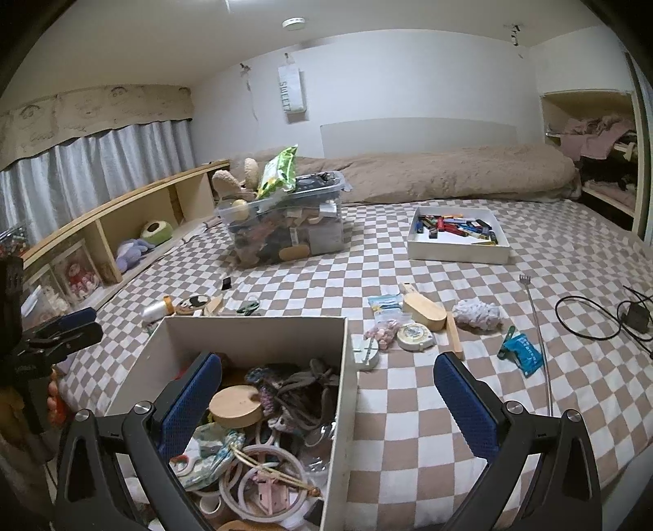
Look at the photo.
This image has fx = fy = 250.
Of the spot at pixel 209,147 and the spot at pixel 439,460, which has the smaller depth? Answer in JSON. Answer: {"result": "spot at pixel 439,460"}
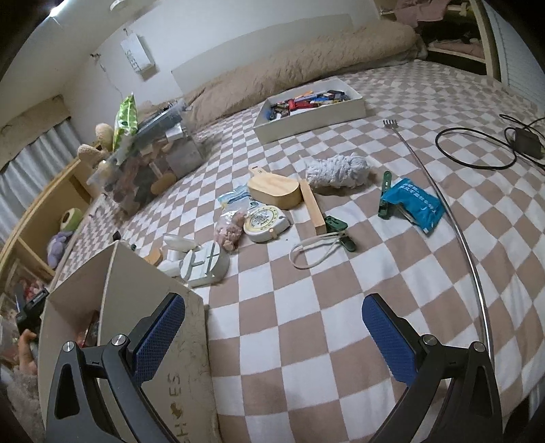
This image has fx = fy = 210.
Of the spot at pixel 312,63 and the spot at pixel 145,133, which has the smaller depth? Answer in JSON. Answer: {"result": "spot at pixel 145,133"}
